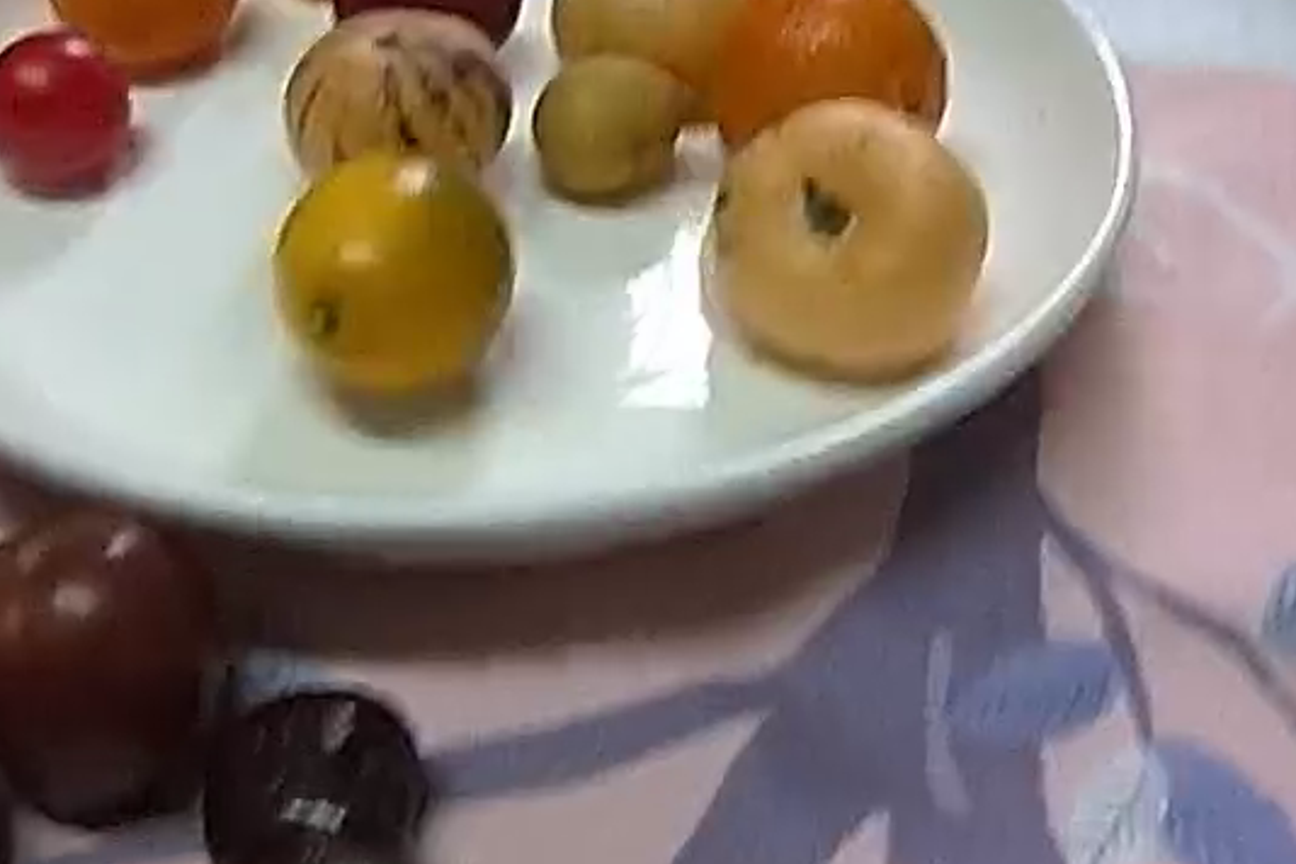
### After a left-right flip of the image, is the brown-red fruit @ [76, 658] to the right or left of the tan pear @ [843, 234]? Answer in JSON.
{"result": "right"}

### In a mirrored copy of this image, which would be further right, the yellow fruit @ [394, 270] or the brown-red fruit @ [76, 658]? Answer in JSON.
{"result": "the brown-red fruit"}

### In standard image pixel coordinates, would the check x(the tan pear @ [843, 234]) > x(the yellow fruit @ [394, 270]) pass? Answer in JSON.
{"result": "yes"}

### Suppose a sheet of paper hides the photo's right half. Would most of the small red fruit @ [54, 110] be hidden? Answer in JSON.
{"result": "no"}

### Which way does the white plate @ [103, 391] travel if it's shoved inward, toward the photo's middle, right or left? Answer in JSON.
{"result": "right"}

